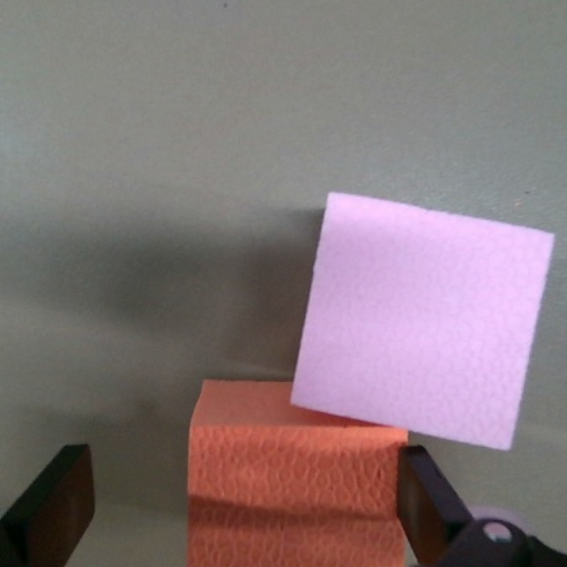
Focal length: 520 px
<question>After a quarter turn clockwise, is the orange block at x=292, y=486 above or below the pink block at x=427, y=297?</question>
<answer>above</answer>
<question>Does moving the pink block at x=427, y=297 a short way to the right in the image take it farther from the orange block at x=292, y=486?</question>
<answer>yes</answer>
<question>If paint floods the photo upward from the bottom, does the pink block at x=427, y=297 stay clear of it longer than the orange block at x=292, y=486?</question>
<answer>yes</answer>
